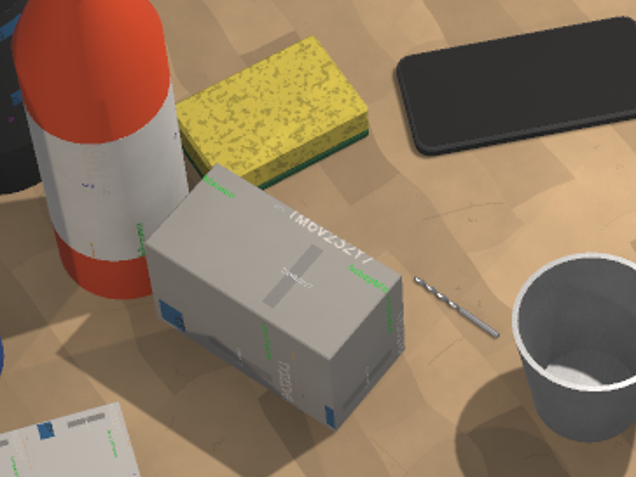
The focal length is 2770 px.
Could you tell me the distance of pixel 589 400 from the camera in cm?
139.4

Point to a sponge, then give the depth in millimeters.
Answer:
[273,116], 1541 millimeters

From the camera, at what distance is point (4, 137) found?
59.40 inches

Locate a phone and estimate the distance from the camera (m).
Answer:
[528, 86], 1.567 m

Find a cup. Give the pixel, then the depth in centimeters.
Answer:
(591,343), 147.4 centimeters

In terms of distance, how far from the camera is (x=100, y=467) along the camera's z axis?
4.560ft

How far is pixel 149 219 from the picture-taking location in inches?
57.31

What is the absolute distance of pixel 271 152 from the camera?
60.13 inches
